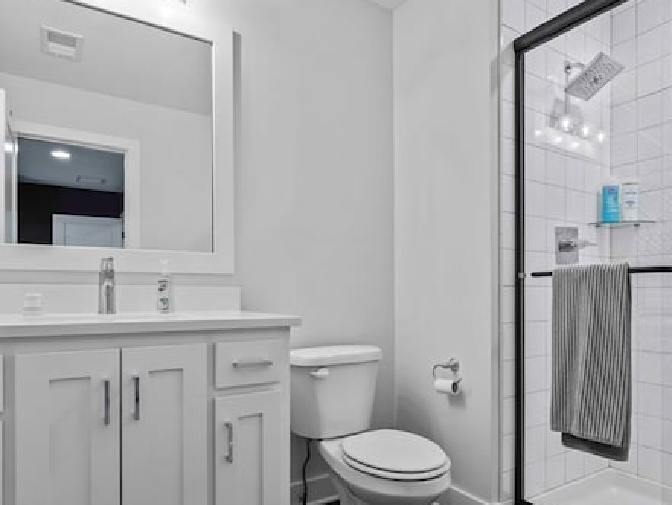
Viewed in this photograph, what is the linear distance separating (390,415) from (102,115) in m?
1.83

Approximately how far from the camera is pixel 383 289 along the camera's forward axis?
2.42 metres

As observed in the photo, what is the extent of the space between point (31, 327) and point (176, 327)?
0.34 m

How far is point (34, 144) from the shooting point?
1.69 meters

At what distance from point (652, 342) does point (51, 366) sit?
1.84 meters

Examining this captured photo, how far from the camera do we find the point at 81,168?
1.75 meters

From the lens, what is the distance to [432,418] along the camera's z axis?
85.7 inches

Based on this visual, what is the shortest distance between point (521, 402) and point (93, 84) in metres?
2.07

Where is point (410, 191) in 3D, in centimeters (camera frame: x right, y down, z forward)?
(37, -30, 239)

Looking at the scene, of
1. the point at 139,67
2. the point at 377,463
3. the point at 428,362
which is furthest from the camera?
the point at 428,362

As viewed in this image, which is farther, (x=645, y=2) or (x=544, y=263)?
(x=544, y=263)

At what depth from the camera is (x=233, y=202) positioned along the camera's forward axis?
2.01 metres

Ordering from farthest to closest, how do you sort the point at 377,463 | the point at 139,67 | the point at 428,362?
the point at 428,362
the point at 139,67
the point at 377,463

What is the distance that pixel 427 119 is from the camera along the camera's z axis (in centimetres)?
232

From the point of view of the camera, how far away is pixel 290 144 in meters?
2.19

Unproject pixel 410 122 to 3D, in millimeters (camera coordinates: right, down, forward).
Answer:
(369, -634, 2413)

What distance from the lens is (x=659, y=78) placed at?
1758 millimetres

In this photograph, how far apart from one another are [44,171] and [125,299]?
1.69 ft

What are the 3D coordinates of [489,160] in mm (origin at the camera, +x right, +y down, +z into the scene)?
(629, -370, 1986)

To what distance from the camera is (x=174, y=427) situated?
1.32 metres

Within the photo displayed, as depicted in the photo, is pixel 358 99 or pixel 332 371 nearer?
pixel 332 371

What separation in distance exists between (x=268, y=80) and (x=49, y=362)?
146cm

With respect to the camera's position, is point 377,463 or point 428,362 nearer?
point 377,463
